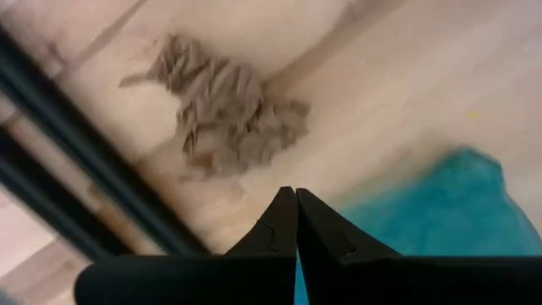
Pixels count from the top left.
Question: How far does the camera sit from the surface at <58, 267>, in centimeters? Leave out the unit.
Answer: 24.0

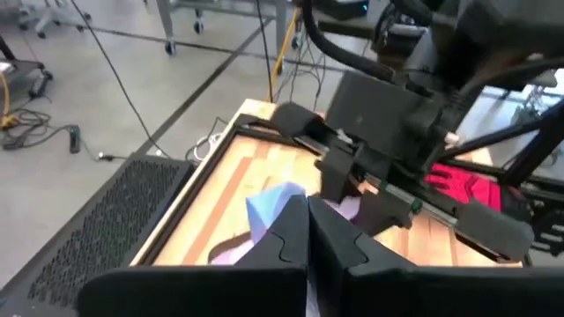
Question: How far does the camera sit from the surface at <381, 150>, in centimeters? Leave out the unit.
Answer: 14.5

